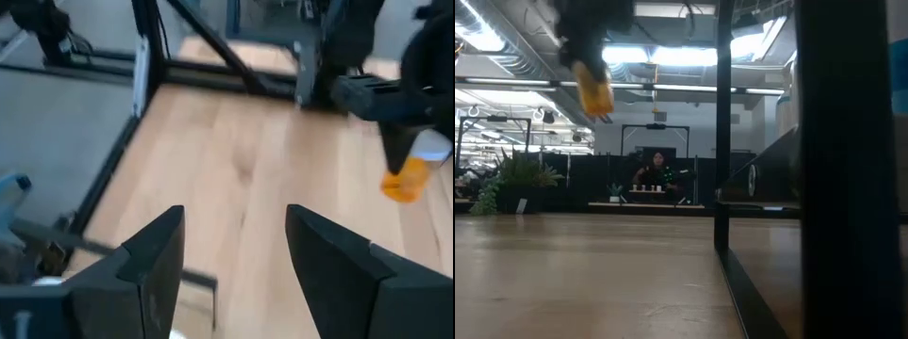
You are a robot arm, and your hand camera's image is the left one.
Q1. How far is the bottle at pixel [408, 177] from the end of the gripper fingers?
A1. 26.1 centimeters

